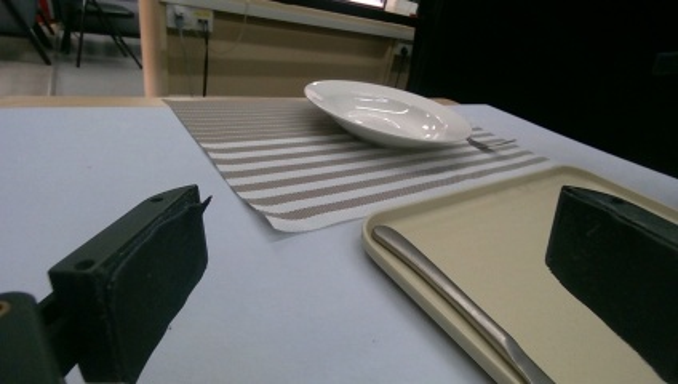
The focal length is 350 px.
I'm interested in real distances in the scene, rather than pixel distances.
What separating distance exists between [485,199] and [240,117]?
0.283m

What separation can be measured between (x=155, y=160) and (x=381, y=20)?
1434 millimetres

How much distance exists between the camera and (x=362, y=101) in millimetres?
496

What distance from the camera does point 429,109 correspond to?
0.490m

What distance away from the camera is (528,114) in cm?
120.3

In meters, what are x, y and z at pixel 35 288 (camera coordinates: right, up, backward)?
(-0.142, -0.045, -0.161)

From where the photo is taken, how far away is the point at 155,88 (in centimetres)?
154.6

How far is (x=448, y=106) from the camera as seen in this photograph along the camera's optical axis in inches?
26.64

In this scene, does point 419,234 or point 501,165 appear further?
point 501,165

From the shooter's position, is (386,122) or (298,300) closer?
(298,300)

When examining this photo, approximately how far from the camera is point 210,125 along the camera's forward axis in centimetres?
36.6

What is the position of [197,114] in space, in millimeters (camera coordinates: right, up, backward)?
(-159, 88, -390)

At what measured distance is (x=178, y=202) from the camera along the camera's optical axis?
0.080 metres

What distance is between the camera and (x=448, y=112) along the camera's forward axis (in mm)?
477

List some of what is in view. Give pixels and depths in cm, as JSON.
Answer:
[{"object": "knife", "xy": [456, 301], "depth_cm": 19.8}]

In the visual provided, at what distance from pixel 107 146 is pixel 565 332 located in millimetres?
357

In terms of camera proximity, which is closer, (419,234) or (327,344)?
(327,344)

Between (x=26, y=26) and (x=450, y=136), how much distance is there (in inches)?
122.43
